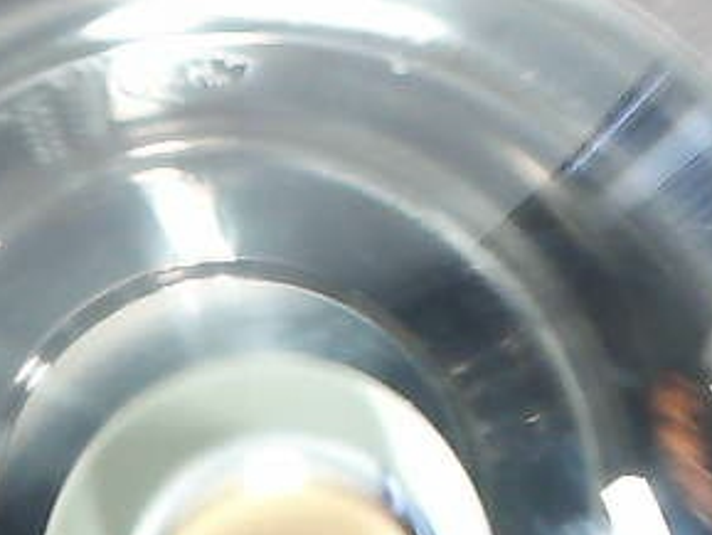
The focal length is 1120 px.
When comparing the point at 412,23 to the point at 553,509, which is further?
the point at 553,509

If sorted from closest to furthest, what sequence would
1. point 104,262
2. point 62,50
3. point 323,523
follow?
point 323,523, point 62,50, point 104,262

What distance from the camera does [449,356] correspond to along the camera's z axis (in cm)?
30.6

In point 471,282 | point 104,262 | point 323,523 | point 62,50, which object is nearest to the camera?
point 323,523

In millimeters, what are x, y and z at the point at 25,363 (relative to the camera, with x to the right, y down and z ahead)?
(-86, 25, 285)

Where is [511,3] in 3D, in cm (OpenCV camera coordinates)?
(2.8, -4.9, 21.3)

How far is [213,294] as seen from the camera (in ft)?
0.976

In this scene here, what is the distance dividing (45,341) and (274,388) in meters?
0.136

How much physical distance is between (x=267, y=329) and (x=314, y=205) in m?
0.036

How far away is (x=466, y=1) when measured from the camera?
0.213 m

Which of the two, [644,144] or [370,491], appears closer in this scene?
[370,491]

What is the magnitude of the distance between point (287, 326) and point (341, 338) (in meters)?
0.015

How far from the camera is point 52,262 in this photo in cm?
27.2

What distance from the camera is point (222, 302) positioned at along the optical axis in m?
0.298

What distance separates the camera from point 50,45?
0.683ft

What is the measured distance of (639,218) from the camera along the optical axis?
232 millimetres

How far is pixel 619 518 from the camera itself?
0.290 m

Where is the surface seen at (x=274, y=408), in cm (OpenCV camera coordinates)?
(-1.2, 2.1, 16.7)

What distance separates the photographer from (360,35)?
8.61 inches

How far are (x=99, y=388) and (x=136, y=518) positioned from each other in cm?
14.6

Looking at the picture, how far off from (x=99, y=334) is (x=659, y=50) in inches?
6.14

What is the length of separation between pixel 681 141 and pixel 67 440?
0.168 m

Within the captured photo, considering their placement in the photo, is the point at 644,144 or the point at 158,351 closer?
the point at 644,144
